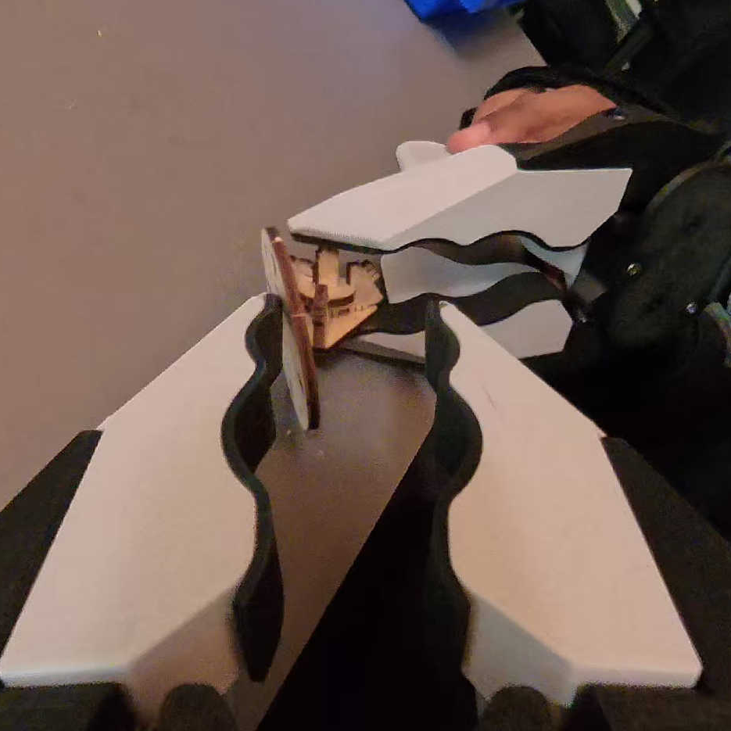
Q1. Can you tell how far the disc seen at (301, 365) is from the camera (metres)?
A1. ~0.155 m.

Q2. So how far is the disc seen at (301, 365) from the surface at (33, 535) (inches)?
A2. ~3.3 in.

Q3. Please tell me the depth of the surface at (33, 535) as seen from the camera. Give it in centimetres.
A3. ~7.7 cm.

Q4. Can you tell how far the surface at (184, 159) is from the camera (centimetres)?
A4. ~19.7 cm.

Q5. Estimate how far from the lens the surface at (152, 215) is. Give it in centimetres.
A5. ~17.9 cm.

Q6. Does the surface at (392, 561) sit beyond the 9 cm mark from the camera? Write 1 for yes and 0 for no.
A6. 1

